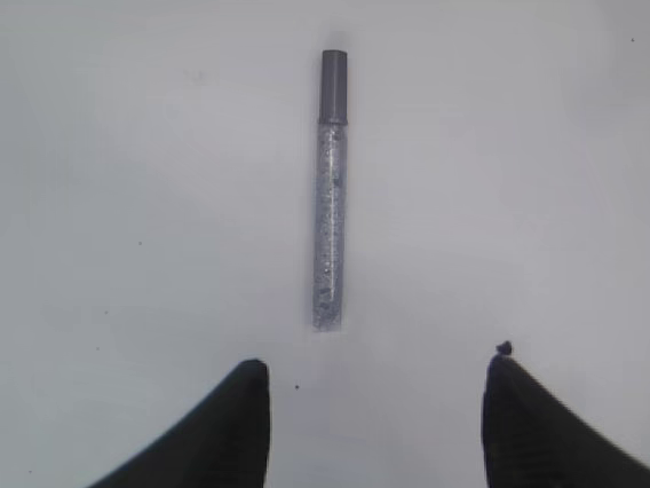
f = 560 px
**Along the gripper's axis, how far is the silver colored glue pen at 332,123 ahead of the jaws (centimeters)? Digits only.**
16.0

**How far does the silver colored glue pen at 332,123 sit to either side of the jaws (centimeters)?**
left by 1.9

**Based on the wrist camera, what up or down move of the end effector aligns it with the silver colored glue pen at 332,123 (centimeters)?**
up by 3.8

